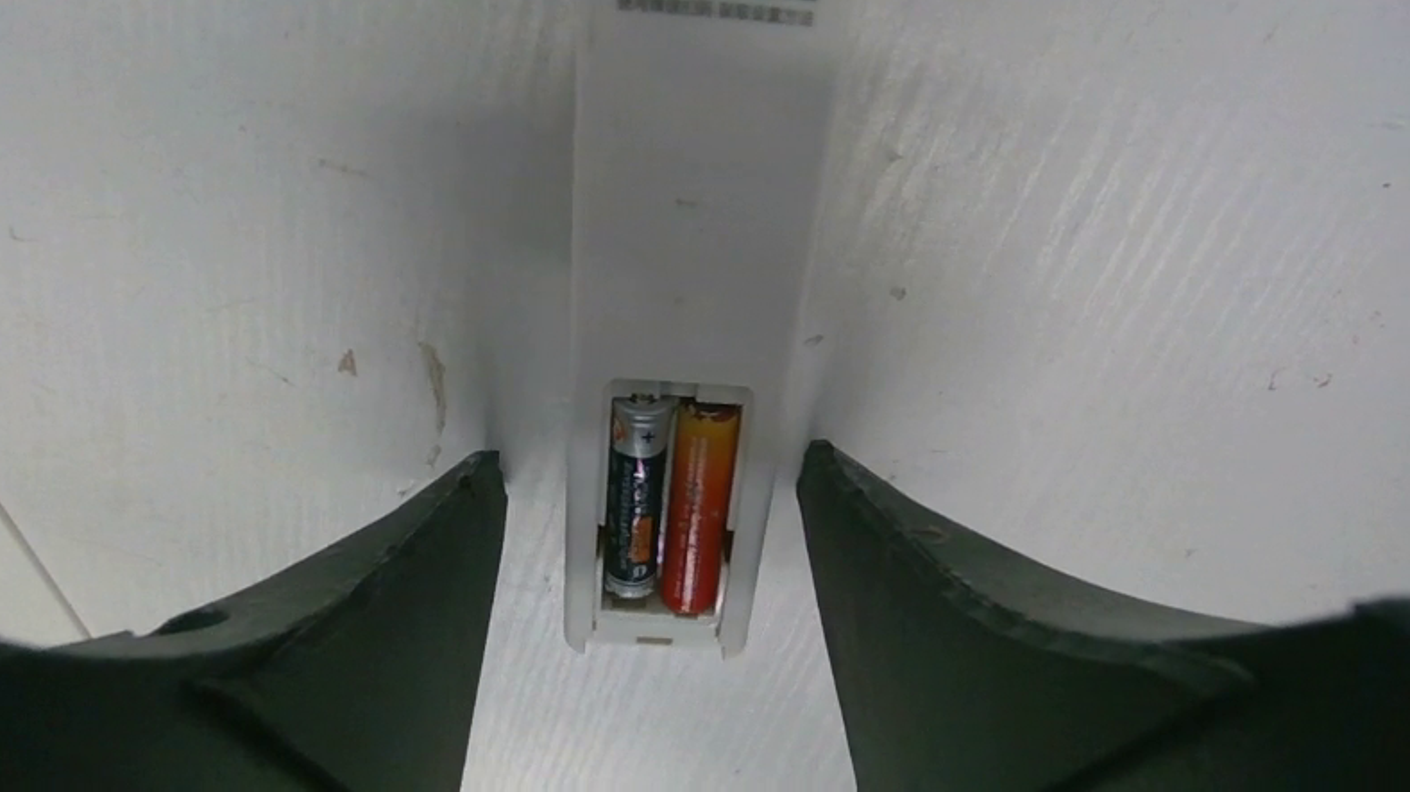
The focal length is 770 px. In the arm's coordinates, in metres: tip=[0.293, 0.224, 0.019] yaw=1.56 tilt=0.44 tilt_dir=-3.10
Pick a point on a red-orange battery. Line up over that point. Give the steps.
Red-orange battery: pixel (705, 438)
Going straight down, the gripper lands at: (650, 462)
Error right in the image ≈ 0.010 m
Error up in the image ≈ 0.013 m
Image right, in the arm's axes = (cos(yaw), sin(yaw)) = (cos(1.56), sin(1.56)) = (0.011, 1.000)
Image up, in the arm's axes = (-sin(yaw), cos(yaw)) = (-1.000, 0.011)
Move = error right × image right + error up × image up = 0.010 × (0.011, 1.000) + 0.013 × (-1.000, 0.011) = (-0.013, 0.010) m
Goal = tip + move = (0.293, 0.224) + (-0.013, 0.010) = (0.280, 0.234) m
Distance to move = √((-0.013)² + 0.010²) = 0.016 m
Lined up before the move (within 0.02 m)? 0.016 < 0.02, so yes
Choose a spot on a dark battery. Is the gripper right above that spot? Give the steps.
Dark battery: pixel (643, 412)
Going straight down, the gripper lands at: (650, 462)
Error right in the image ≈ 0.000 m
Error up in the image ≈ 0.019 m
Image right, in the arm's axes = (cos(yaw), sin(yaw)) = (cos(1.56), sin(1.56)) = (0.011, 1.000)
Image up, in the arm's axes = (-sin(yaw), cos(yaw)) = (-1.000, 0.011)
Move = error right × image right + error up × image up = 0.000 × (0.011, 1.000) + 0.019 × (-1.000, 0.011) = (-0.019, 0.000) m
Goal = tip + move = (0.293, 0.224) + (-0.019, 0.000) = (0.274, 0.224) m
Distance to move = √((-0.019)² + 0.000²) = 0.019 m
Lined up (within 0.02 m)? 0.019 < 0.02, so yes
